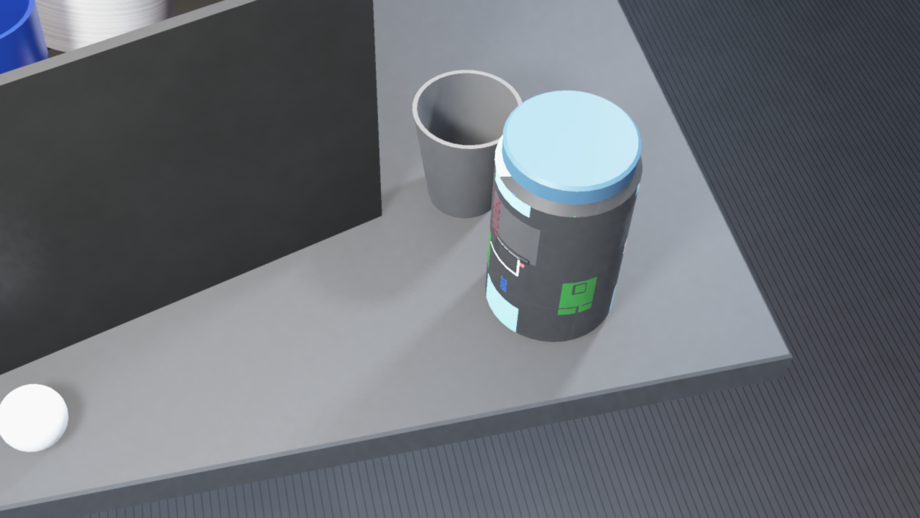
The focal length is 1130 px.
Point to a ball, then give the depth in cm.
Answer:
[32,418], 65.4 cm

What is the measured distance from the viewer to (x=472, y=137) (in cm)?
81.2

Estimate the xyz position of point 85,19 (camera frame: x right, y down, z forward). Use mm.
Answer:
(-242, -154, 727)

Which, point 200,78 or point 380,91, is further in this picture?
point 380,91

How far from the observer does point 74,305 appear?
0.703 metres

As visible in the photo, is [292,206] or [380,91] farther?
[380,91]

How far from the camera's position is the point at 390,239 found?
790mm

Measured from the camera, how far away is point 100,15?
72.7cm

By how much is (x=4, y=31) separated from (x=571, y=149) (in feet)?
1.227

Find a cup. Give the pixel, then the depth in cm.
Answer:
(462,121), 80.3 cm

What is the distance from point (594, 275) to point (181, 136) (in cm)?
25.8

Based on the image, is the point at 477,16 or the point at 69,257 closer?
the point at 69,257

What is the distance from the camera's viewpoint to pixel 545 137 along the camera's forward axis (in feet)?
2.111

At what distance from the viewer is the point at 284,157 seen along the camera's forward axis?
706 mm

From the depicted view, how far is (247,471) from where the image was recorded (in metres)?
0.691

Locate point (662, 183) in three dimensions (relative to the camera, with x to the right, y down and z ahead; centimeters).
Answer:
(14.9, -5.5, 82.9)

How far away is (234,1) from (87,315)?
0.776 feet

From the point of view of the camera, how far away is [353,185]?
2.500 feet

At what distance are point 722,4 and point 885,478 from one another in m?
1.038
